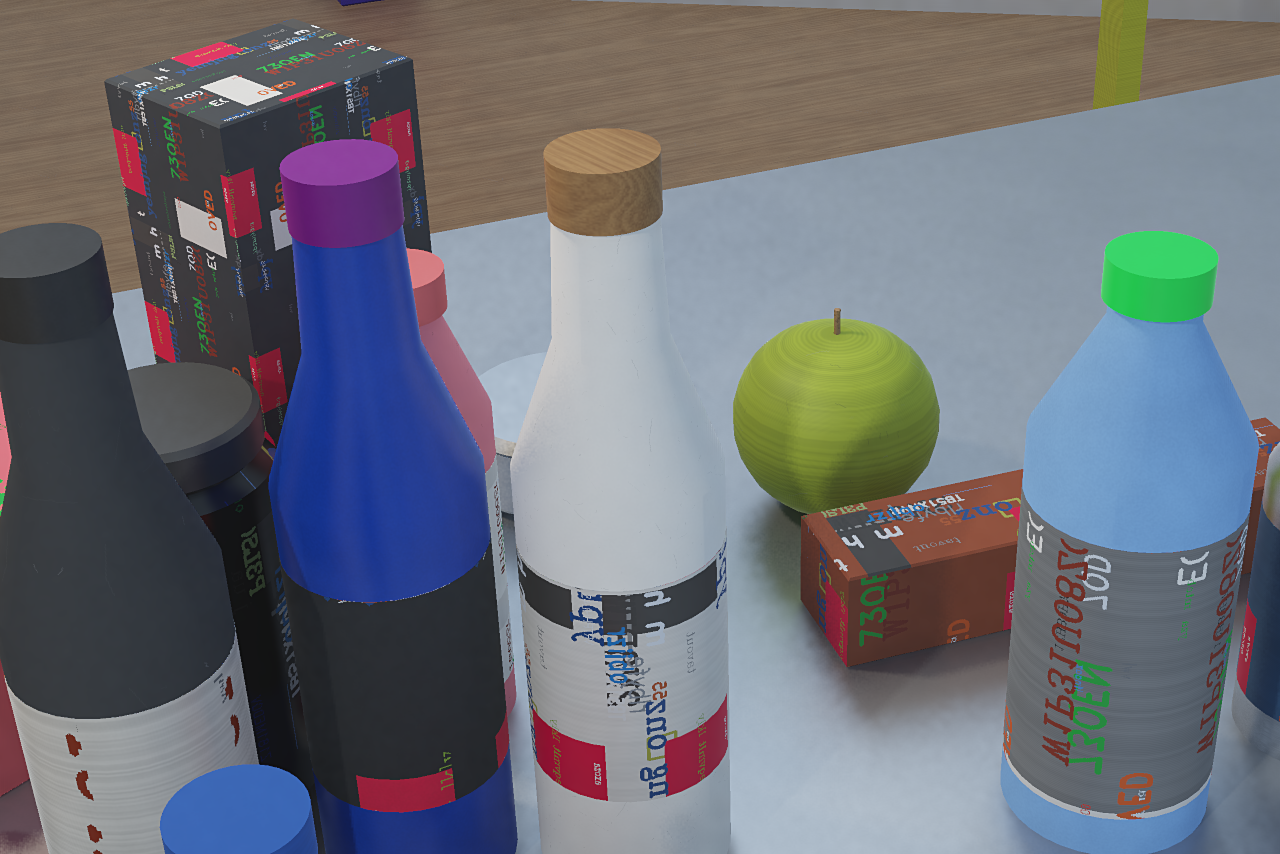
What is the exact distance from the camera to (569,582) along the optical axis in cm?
53.5

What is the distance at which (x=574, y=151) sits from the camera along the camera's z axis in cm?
50.0

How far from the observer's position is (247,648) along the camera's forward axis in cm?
58.8

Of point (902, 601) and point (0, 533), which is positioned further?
point (902, 601)

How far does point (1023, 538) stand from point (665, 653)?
114 millimetres

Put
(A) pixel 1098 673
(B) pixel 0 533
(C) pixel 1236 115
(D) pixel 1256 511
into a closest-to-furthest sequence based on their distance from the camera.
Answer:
(B) pixel 0 533, (A) pixel 1098 673, (D) pixel 1256 511, (C) pixel 1236 115

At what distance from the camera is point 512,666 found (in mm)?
668

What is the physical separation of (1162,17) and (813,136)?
813mm

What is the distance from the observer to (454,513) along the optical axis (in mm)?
531

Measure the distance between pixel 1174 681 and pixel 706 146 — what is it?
99.07 inches

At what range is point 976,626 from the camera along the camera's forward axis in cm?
69.5

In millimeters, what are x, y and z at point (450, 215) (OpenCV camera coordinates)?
(-275, -307, 2844)

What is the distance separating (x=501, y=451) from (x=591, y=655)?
0.735ft

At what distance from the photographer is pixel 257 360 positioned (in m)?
0.62

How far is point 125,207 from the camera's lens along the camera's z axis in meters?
2.91

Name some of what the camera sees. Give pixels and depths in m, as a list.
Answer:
- bottle [1128,564]: 0.547 m

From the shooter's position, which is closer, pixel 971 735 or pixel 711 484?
pixel 711 484

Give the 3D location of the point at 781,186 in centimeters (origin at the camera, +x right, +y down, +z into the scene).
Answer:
(7.5, -12.8, 104.4)
